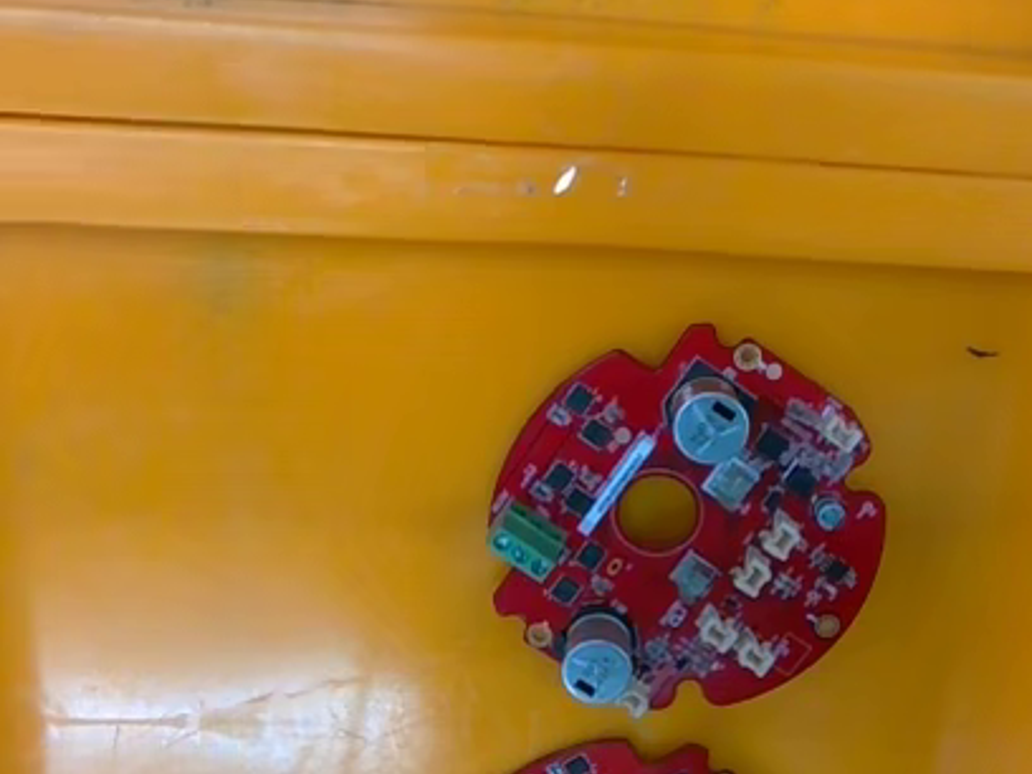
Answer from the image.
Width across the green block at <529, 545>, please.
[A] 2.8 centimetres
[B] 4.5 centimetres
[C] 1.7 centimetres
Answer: C
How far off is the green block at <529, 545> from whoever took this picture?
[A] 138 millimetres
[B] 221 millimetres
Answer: B
